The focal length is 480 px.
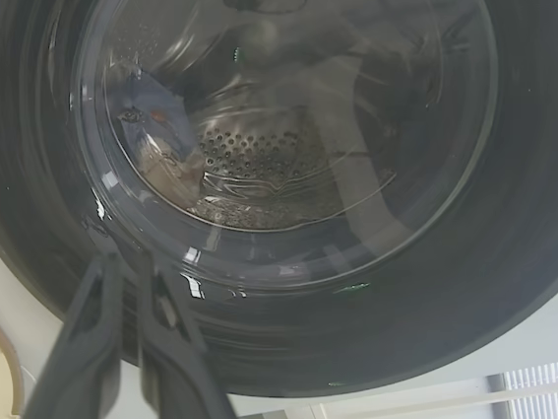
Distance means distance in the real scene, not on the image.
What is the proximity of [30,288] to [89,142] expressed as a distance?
5.17 inches

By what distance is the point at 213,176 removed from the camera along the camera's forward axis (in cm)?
40.0

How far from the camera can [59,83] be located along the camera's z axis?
12.42 inches

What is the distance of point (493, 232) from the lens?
0.38m

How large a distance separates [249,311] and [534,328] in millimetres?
225

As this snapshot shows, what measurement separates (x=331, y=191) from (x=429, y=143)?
77 millimetres

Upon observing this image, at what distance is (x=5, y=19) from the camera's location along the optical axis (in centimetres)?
27.6

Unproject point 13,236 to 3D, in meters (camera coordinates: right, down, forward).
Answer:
(-0.205, 0.023, 0.341)

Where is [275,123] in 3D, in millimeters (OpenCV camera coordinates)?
(-4, -65, 378)

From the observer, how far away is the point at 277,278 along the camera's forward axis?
0.41m

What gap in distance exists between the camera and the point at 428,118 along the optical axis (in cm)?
36.7

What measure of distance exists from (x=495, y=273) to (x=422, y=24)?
0.590 feet

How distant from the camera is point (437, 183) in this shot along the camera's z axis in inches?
15.00

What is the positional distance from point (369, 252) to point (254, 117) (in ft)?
0.45

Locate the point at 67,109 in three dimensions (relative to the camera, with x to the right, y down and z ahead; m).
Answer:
(-0.154, -0.074, 0.330)

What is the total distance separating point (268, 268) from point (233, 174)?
0.275ft

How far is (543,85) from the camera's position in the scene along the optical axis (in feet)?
1.09

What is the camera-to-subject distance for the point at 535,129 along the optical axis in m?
0.35
